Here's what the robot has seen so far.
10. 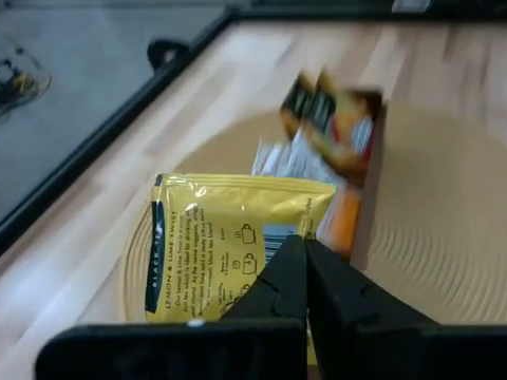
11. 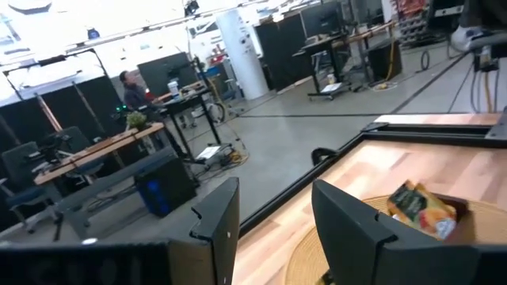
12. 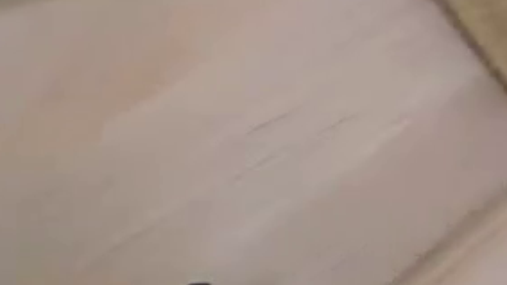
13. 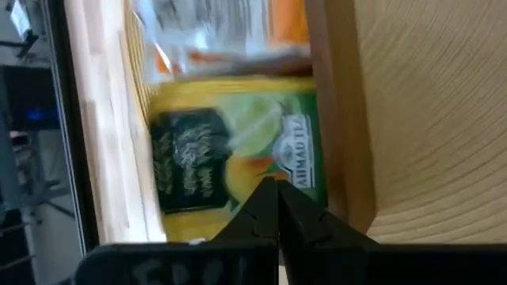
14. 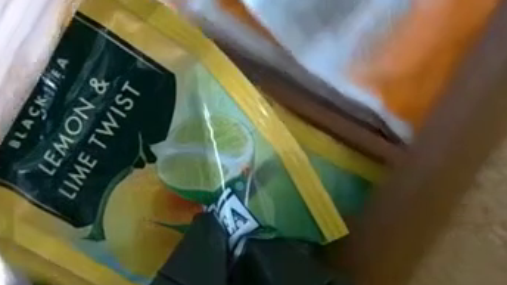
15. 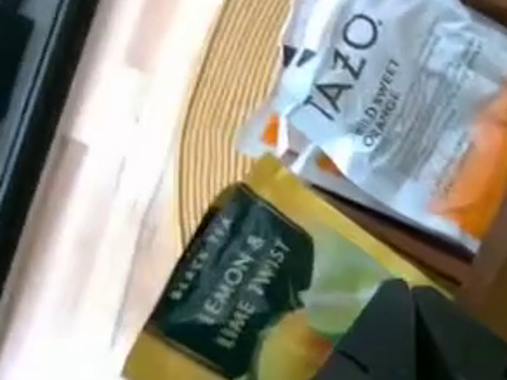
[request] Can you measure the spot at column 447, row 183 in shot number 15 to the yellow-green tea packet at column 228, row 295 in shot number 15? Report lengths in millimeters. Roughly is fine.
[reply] 66 millimetres.
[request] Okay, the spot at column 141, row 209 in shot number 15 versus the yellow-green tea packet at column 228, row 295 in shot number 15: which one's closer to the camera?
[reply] The yellow-green tea packet at column 228, row 295 in shot number 15.
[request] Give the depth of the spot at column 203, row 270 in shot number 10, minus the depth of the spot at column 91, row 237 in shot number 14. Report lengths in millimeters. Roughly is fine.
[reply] 21 millimetres.
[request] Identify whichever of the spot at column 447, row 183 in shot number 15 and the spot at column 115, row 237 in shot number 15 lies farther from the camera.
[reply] The spot at column 115, row 237 in shot number 15.
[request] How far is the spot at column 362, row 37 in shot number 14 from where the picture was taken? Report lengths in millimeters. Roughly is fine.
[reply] 126 millimetres.
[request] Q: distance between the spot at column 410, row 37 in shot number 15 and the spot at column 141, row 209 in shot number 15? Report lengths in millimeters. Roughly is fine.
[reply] 239 millimetres.
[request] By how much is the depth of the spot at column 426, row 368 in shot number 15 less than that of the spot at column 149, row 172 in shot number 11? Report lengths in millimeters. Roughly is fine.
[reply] 2354 millimetres.
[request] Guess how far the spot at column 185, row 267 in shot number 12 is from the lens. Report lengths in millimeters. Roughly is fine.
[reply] 150 millimetres.
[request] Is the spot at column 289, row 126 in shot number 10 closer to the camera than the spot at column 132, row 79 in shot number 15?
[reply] Yes.
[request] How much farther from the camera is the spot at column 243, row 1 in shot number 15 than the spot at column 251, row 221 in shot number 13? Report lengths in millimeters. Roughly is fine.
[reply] 264 millimetres.
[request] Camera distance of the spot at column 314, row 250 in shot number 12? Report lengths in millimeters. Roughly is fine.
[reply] 160 millimetres.
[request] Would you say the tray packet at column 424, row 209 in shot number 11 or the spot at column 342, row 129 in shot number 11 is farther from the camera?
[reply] The spot at column 342, row 129 in shot number 11.
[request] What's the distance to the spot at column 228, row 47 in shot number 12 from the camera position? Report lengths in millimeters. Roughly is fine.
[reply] 171 millimetres.
